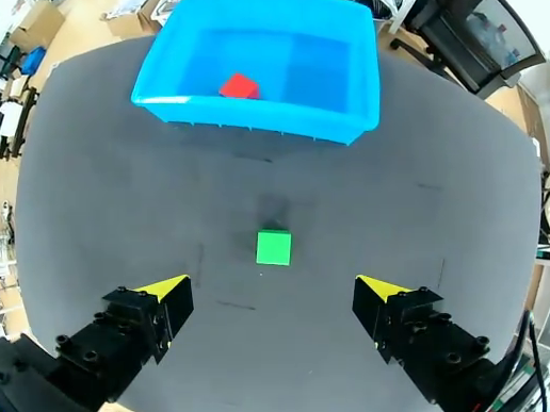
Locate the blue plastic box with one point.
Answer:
[258, 121]

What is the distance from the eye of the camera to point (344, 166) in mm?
227

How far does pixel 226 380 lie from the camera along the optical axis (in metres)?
0.223

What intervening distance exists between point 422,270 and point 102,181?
41.6 centimetres

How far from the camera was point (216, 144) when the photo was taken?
0.753ft

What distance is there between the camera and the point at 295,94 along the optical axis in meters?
0.229

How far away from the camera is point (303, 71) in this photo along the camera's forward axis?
0.229 meters

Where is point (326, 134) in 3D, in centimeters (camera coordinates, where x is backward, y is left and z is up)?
(-21.0, -5.1, 7.0)

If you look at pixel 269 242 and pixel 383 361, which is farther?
pixel 383 361

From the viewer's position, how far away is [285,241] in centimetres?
19.8

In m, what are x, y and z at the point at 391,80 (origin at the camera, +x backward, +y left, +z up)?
(-0.229, -0.149, 0.162)

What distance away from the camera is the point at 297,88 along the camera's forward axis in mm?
229

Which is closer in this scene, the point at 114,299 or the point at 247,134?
the point at 114,299

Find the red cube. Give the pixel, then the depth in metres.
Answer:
[239,86], 0.201 metres

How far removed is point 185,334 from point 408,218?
0.295m

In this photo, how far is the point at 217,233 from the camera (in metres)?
0.227

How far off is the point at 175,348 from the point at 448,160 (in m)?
0.426

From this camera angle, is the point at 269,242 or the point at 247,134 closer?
the point at 269,242

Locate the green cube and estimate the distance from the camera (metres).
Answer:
(275,247), 0.198 metres

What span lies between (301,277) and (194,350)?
0.542 ft
